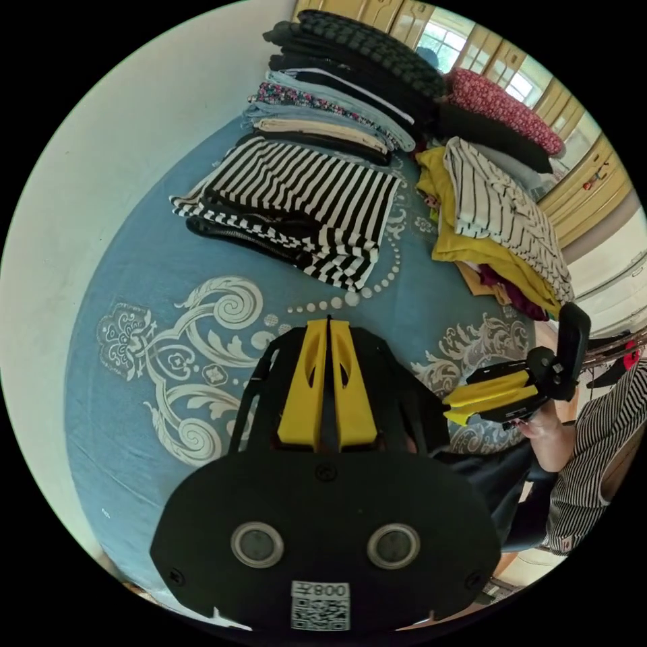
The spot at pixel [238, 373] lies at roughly 8.9 inches from the camera.
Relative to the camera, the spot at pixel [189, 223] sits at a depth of 8.8 inches.
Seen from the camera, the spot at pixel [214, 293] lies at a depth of 9.4 inches.
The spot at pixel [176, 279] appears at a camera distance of 9.1 inches.
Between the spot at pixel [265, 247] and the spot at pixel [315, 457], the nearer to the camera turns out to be the spot at pixel [315, 457].
